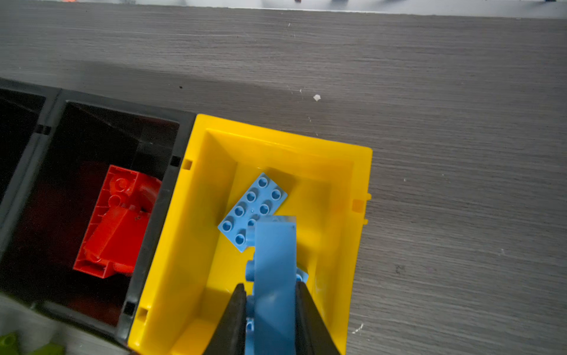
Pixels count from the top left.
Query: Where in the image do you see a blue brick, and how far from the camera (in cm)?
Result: (275,255), 8.3cm
